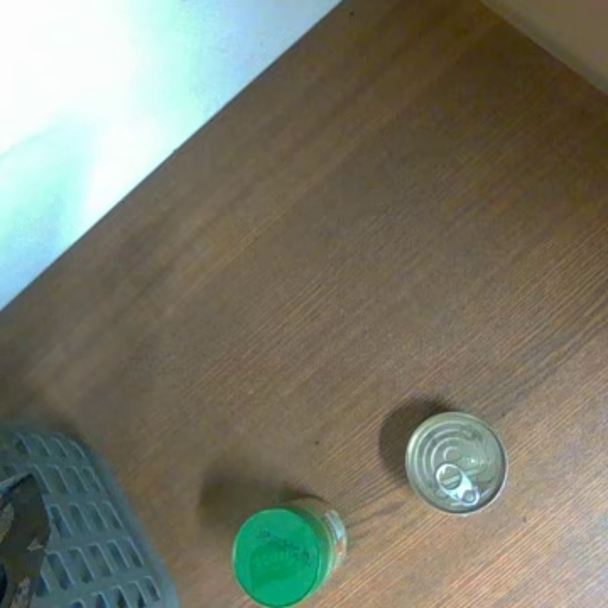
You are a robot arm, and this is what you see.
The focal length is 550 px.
> If the arm picks up the small round metal can @ (456, 455) and sets it down on the green-lidded jar @ (291, 542), is its sideways motion in the image leftward? Answer in JSON.
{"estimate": "yes"}
> Keeping the green-lidded jar @ (291, 542) visible while masking the small round metal can @ (456, 455), from which side of the image should a card slide in: right or left? Answer in JSON.
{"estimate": "right"}
